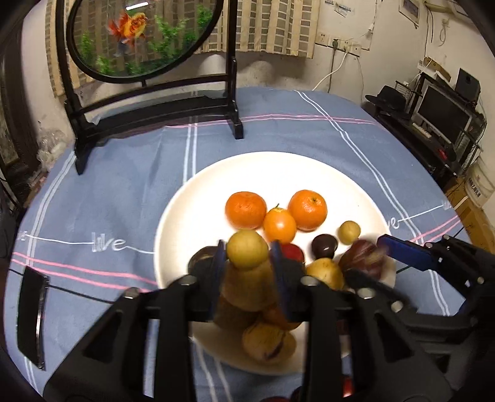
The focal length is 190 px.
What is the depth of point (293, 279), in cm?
8.1
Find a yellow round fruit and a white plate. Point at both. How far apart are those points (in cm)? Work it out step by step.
Yellow round fruit: pixel (247, 249), depth ~ 10.6 cm
White plate: pixel (278, 173), depth ~ 25.2 cm
Difference in the image plane ~ 7.4 cm
Depth difference = 25.2 - 10.6 = 14.6 cm
Straight-line distance = sqrt(difference in the image plane**2 + depth difference**2) = sqrt(7.4**2 + 14.6**2) = 16.4 cm
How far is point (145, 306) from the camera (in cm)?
6.2
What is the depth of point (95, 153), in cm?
30.6
